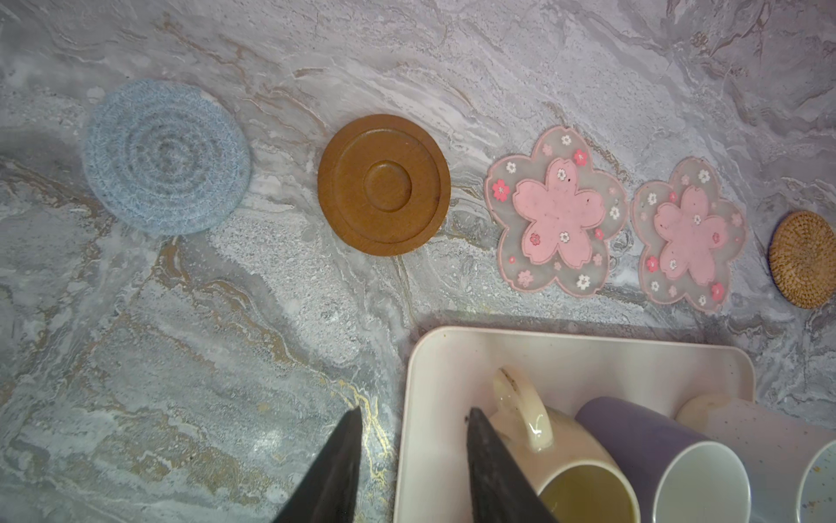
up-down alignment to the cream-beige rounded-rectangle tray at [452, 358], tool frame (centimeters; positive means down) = 10
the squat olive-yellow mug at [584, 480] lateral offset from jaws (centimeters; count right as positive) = 12
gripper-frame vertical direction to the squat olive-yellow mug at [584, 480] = down
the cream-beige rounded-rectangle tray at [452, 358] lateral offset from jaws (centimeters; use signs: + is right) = 4
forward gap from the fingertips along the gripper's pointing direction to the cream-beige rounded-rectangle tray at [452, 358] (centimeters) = 13
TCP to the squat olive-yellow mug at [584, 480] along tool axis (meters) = 0.06
